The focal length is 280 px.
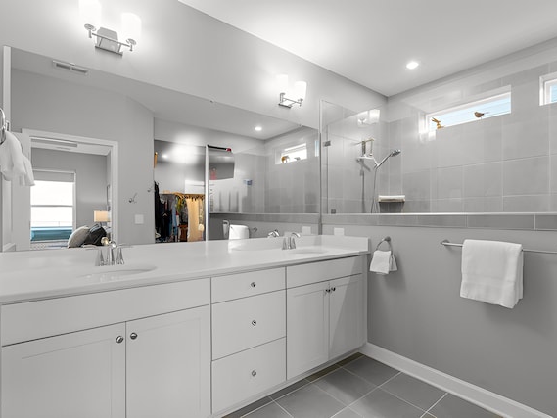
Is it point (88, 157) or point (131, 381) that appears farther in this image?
point (88, 157)

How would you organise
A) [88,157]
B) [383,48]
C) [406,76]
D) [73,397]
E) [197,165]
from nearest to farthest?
1. [73,397]
2. [88,157]
3. [197,165]
4. [383,48]
5. [406,76]

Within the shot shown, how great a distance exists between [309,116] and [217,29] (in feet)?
3.48

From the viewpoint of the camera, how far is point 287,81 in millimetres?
2472

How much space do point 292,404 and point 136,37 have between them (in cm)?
238

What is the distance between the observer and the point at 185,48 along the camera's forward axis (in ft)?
6.38

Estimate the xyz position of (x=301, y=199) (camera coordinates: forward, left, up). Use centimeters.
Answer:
(261, -21, 9)

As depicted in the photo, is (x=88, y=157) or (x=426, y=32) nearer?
(x=88, y=157)

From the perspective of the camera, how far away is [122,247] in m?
1.65

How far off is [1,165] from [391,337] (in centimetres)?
252

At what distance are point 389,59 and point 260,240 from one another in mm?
2102

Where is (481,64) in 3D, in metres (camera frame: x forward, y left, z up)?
(2.74, -1.98, 1.42)

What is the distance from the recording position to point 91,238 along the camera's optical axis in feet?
5.17

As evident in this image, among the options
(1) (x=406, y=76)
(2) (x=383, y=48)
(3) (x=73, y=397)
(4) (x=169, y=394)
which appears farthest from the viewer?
(1) (x=406, y=76)

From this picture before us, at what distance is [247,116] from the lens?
7.39 feet

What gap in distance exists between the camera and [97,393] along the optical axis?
3.76 ft

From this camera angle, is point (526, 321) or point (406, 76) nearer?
point (526, 321)

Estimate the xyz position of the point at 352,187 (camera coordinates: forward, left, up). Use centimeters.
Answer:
(293, -77, 22)

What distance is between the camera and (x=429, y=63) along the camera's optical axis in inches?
109

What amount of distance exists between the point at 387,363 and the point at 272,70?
2.55 meters

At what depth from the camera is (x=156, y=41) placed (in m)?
1.82

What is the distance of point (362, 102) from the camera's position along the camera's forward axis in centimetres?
324

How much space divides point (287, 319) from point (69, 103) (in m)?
1.73
